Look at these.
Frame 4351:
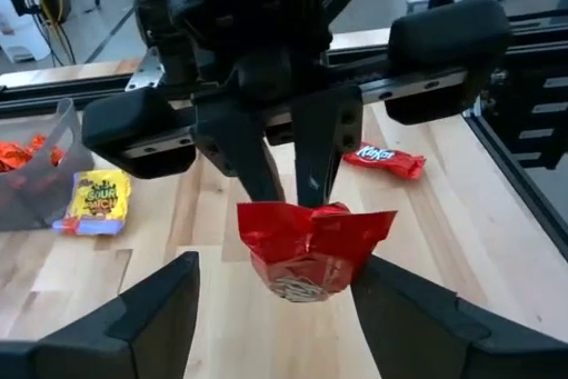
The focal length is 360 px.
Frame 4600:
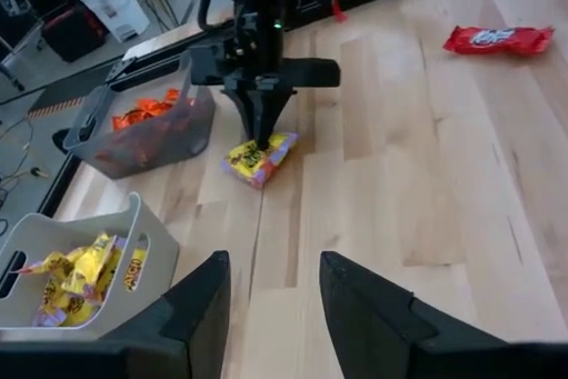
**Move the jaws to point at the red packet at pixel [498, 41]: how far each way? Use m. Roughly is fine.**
right by 0.24, then up by 0.09

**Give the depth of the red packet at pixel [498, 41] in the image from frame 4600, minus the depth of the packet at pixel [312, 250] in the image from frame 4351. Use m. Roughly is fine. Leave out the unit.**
0.26

